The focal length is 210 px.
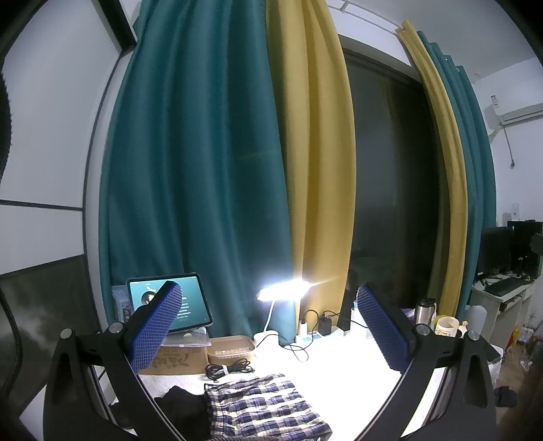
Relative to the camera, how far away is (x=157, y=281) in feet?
1.78

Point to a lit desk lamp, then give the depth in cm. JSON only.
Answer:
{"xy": [285, 292], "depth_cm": 54.1}

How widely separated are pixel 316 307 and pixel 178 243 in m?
0.55

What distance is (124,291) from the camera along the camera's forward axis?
48.9 cm

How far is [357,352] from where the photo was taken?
22.89 inches

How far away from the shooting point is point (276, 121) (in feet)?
1.86

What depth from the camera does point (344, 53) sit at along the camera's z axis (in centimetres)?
77.6

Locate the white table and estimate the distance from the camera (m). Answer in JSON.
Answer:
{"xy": [339, 373], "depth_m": 0.488}

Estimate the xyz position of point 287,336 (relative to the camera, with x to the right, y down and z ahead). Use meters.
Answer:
(0.068, 0.413, 0.685)

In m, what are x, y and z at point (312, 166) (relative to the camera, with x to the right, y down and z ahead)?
(0.142, -0.188, 0.661)

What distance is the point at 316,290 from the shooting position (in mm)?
718

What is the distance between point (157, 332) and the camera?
0.249 feet

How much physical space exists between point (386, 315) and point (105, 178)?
659mm

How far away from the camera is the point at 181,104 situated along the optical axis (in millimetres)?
543

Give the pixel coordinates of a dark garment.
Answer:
(180, 404)

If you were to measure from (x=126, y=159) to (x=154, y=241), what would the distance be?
283mm

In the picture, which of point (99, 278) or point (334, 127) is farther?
point (334, 127)

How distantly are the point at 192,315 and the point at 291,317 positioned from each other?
328 millimetres

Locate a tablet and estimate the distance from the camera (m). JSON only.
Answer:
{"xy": [194, 304], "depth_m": 0.573}

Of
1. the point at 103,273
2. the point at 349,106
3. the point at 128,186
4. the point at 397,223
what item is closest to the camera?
the point at 103,273

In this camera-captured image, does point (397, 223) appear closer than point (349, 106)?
No
